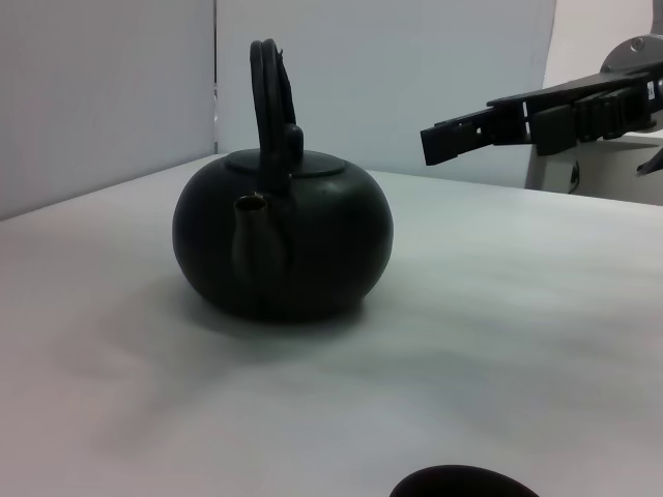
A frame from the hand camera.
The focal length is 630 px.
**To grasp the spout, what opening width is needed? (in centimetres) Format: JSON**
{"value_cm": 2.5}

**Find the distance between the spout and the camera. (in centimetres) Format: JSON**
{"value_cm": 29.2}

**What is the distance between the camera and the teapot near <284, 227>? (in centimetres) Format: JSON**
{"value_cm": 32.3}

